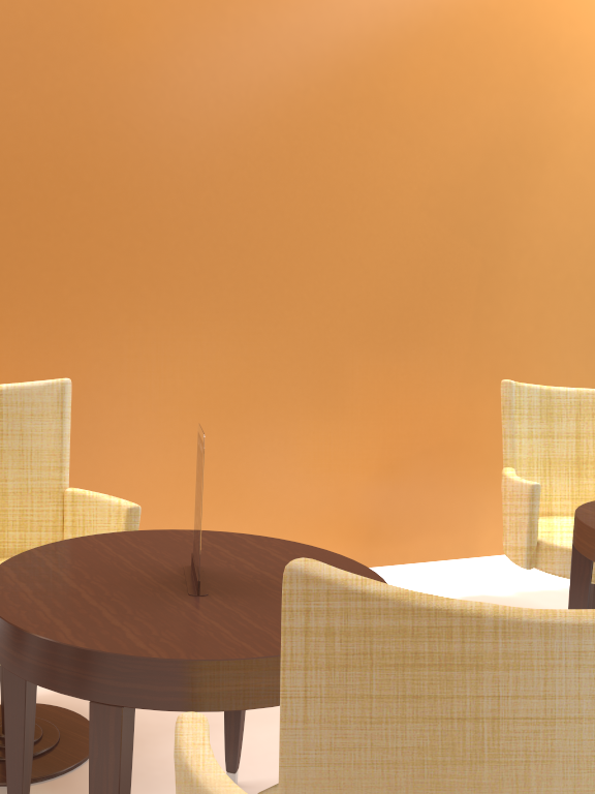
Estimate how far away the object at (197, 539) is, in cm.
198.0
